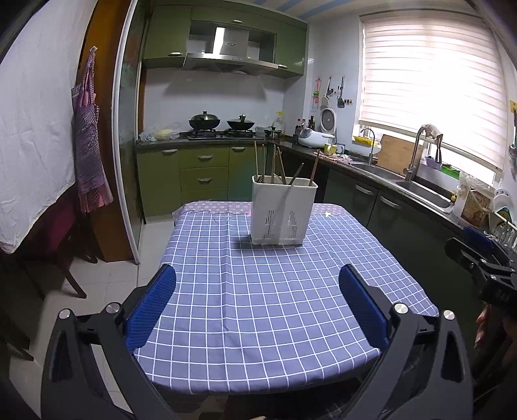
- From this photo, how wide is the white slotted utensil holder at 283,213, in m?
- approximately 0.139 metres
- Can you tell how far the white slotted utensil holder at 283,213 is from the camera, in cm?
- approximately 45.2 centimetres
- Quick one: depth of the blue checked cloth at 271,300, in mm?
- approximately 333 millimetres
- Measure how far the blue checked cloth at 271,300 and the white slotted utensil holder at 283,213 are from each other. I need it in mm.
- approximately 199 millimetres
